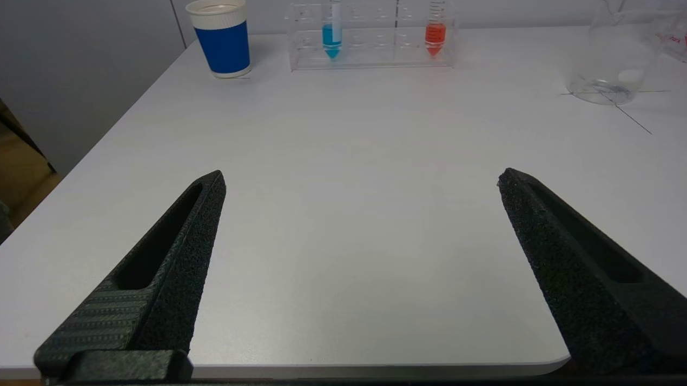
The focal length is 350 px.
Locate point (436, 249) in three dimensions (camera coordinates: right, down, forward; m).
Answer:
(0.070, 0.042, 0.263)

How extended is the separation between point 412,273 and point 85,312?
209 mm

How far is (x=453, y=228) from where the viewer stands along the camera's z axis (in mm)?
279

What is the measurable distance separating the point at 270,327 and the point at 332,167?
16.7 cm

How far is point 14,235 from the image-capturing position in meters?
0.285

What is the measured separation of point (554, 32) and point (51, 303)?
30.74 inches

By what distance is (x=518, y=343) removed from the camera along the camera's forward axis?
21.0cm

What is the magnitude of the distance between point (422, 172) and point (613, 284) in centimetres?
26.3

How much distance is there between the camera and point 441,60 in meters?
0.518

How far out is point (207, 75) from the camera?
0.512 m

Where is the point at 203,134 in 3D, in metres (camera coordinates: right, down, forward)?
(-0.159, -0.067, 0.391)

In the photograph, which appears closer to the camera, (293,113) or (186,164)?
(186,164)

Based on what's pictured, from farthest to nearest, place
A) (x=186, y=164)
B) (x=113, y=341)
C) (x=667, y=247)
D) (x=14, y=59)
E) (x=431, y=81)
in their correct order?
(x=14, y=59), (x=431, y=81), (x=186, y=164), (x=667, y=247), (x=113, y=341)

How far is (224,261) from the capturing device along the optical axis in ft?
0.854

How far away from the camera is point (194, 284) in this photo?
0.298 feet

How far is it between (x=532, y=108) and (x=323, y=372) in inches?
14.94

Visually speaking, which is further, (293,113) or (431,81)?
(431,81)

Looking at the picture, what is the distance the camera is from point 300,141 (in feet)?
1.232

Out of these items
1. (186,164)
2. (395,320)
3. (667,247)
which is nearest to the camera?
(395,320)

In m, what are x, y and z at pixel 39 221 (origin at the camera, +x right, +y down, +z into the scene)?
(-0.263, 0.025, 0.295)

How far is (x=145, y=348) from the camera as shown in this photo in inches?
2.64

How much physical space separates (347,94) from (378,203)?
207 millimetres
